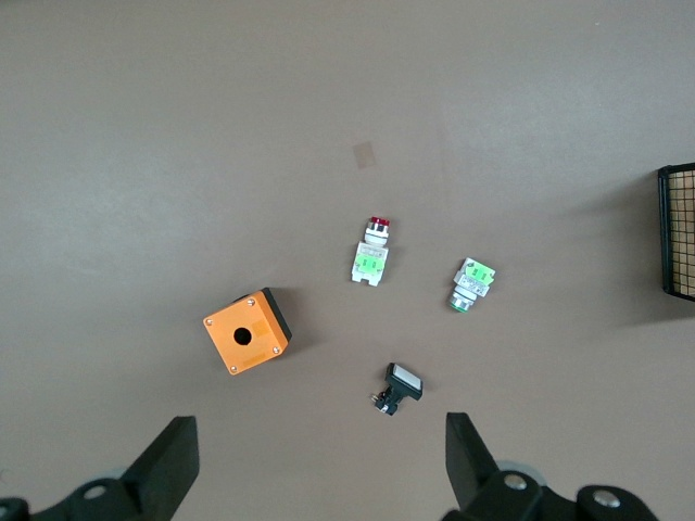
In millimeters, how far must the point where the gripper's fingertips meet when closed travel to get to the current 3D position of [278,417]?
446

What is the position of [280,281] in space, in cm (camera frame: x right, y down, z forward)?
(-9.1, 2.1, 54.9)

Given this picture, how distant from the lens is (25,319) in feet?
1.89

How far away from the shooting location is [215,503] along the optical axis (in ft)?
1.97

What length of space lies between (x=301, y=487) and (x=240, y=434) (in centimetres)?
11.5

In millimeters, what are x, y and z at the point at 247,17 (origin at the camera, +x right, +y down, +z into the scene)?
(-126, -300, 506)

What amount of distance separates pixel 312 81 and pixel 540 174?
30.1cm

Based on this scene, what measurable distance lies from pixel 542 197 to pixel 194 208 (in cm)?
43.8

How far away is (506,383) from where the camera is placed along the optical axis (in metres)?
0.55

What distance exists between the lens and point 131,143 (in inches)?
21.04

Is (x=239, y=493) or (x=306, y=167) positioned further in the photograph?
(x=239, y=493)

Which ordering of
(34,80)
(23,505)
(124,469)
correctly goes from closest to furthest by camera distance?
(23,505), (34,80), (124,469)

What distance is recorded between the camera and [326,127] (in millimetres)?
519

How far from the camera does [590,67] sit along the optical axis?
494mm

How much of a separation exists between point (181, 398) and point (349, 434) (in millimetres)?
236

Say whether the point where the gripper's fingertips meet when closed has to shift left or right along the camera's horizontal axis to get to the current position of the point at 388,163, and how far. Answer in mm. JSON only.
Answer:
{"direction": "right", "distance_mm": 57}

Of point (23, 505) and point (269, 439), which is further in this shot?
point (269, 439)

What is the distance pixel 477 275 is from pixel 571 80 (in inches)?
10.11

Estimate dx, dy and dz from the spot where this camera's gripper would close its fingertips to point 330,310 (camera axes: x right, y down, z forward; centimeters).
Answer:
(-1.6, -0.2, 38.7)

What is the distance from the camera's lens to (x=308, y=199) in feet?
1.75

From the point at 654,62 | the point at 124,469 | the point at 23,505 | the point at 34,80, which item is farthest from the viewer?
the point at 124,469

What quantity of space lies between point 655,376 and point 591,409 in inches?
3.58

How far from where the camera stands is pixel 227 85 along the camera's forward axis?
518 millimetres

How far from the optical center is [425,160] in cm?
51.8

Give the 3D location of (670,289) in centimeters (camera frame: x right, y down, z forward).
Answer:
(39.5, 3.0, 51.5)

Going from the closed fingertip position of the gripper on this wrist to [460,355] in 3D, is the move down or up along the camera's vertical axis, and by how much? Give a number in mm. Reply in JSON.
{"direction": "down", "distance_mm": 56}

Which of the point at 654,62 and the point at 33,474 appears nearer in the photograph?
the point at 654,62
